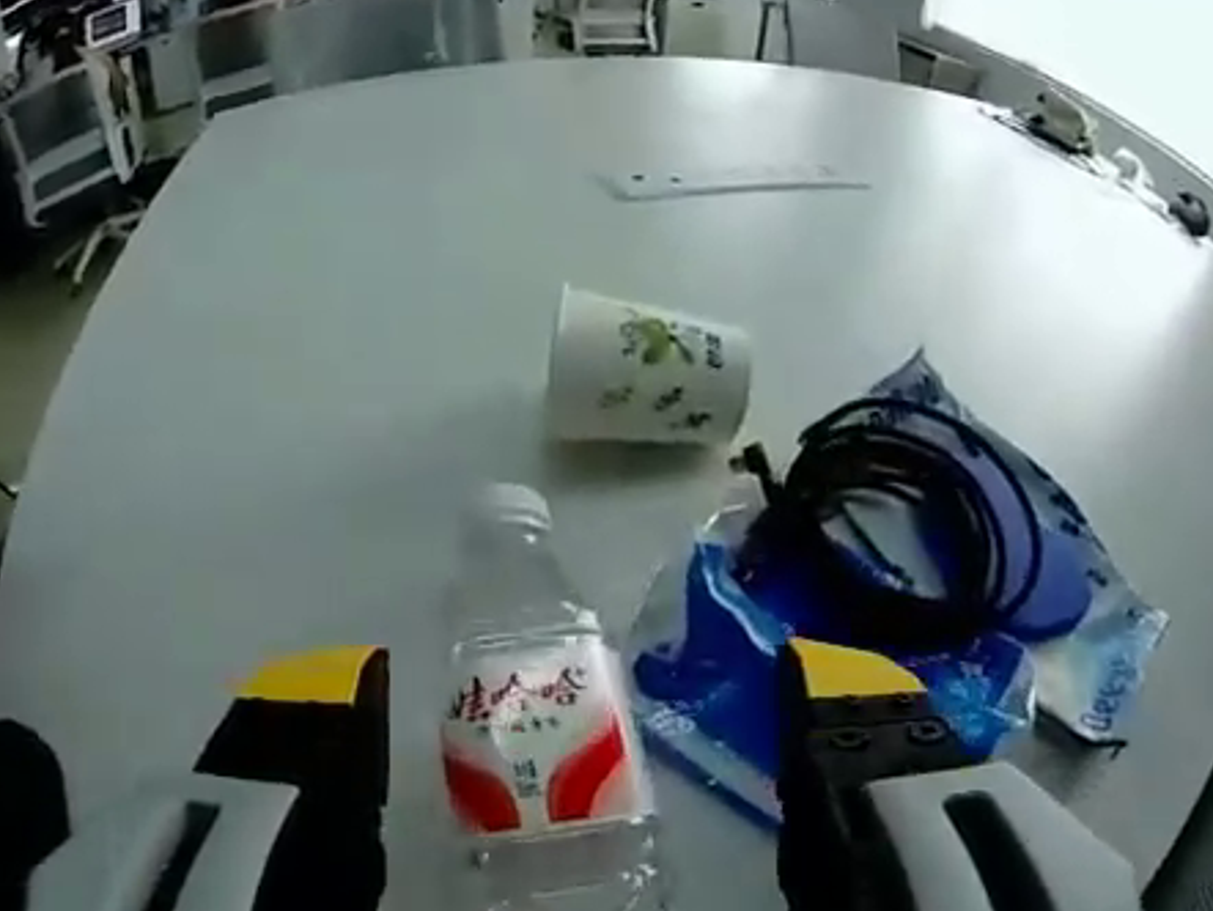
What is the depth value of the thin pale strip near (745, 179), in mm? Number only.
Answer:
503
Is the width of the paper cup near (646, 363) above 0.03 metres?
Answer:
yep
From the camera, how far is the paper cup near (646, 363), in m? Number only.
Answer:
0.223
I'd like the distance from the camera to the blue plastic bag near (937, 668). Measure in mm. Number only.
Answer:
166
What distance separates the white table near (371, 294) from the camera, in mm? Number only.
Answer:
341
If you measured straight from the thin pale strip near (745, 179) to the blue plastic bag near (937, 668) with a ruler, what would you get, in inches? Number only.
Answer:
17.9
